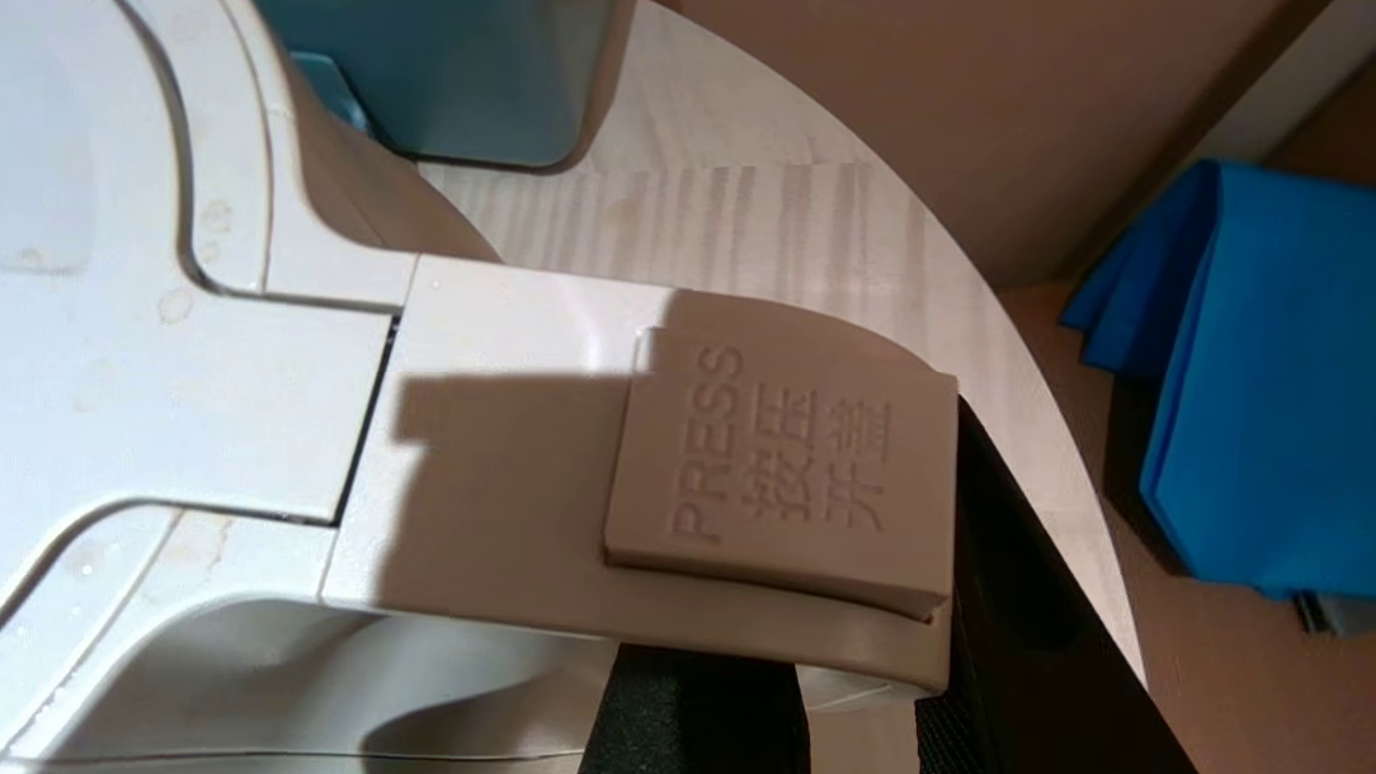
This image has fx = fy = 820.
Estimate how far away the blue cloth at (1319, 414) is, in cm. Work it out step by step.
Real size: about 24.8 cm
Edges: (1284, 597), (1363, 188)
Size in pixels = sqrt((1363 - 1284)^2 + (597 - 188)^2) = 417 px
Depth = focal length * real size / size in pixels = 820 * 24.8 / 417 = 48.8 cm
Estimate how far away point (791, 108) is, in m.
0.293
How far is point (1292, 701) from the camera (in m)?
0.522
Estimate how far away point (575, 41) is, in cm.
25.4
